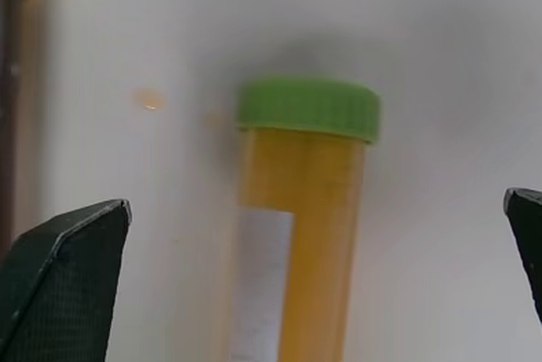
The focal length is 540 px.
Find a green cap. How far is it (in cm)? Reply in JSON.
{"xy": [277, 101], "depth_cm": 12.5}
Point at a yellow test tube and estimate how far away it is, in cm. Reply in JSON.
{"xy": [310, 127], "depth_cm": 12.3}
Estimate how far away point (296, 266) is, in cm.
12.6
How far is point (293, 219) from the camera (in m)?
0.126
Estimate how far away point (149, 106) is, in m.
0.151
